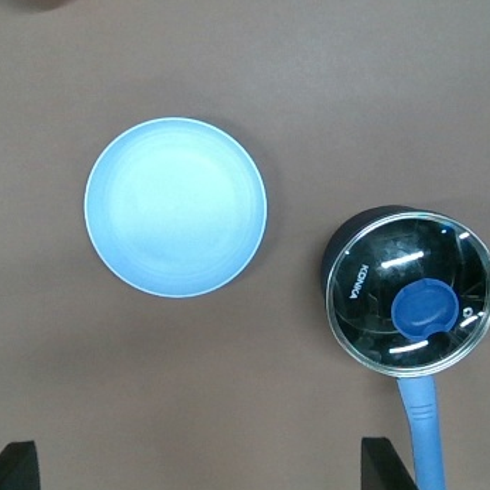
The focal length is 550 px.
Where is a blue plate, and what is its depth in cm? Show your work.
Position in the image: (175, 206)
Edges: (84, 207), (267, 207)
Apparent span = 267 - 84 = 183 px
Physical span ≈ 20.0 cm
Depth = focal length × physical span / apparent span = 550 × 20.0 / 183 = 60.1 cm
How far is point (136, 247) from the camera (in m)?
0.620
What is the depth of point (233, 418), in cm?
66.5
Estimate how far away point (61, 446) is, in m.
0.678
